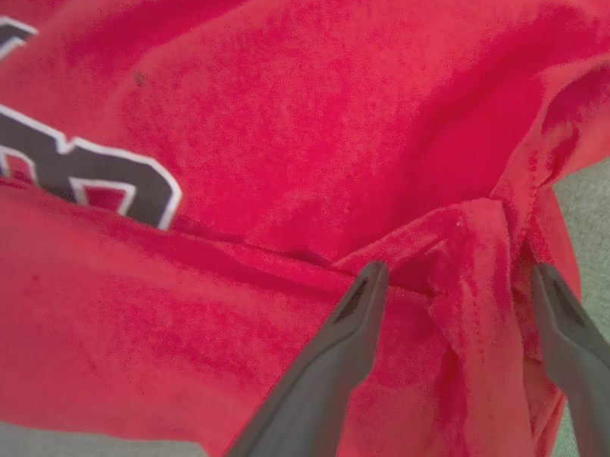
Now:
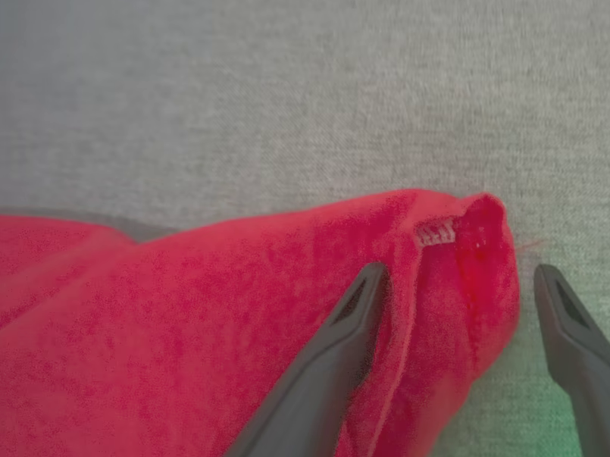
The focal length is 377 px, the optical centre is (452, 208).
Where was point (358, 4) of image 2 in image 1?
out of view
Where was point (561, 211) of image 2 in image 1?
out of view
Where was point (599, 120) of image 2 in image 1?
out of view
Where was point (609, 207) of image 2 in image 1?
out of view
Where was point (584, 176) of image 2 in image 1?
out of view
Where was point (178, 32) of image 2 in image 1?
out of view
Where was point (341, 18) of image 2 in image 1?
out of view
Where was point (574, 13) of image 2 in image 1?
out of view
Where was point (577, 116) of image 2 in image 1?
out of view
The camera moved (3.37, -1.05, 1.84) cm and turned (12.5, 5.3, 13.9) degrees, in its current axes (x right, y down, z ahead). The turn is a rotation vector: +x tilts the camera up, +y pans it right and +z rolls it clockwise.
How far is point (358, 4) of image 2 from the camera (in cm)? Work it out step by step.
Same point in image 1: out of view, so can't triangulate
Depth by eye: about 15.5 cm
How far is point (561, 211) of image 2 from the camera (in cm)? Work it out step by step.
Same point in image 1: out of view, so can't triangulate
Depth by eye: about 12.0 cm
